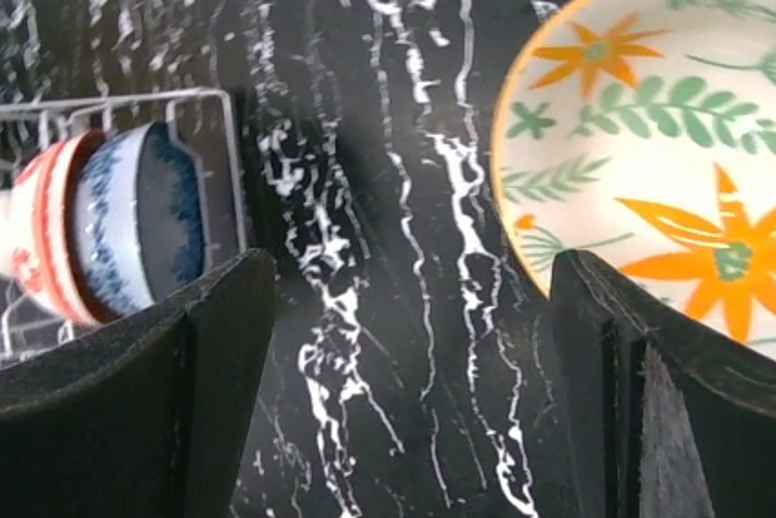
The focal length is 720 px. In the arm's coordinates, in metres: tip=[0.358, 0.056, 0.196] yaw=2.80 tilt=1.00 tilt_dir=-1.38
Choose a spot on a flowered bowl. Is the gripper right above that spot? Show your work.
Flowered bowl: pixel (707, 128)
Spot straight below the gripper: (647, 208)
Offset right in the image ≈ 0.019 m
Offset up in the image ≈ 0.027 m
Image right, in the arm's axes = (cos(yaw), sin(yaw)) = (cos(2.80), sin(2.80)) = (-0.942, 0.335)
Image up, in the arm's axes = (-sin(yaw), cos(yaw)) = (-0.335, -0.942)
Move = offset right * image right + offset up * image up = 0.019 * (-0.942, 0.335) + 0.027 * (-0.335, -0.942) = (-0.027, -0.019) m
Target = tip + move = (0.358, 0.056) + (-0.027, -0.019) = (0.331, 0.037) m
Distance to move = sqrt((-0.027)^2 + (-0.019)^2) = 0.033 m
Lined up (within 0.02 m)? 0.033 >= 0.02, so no
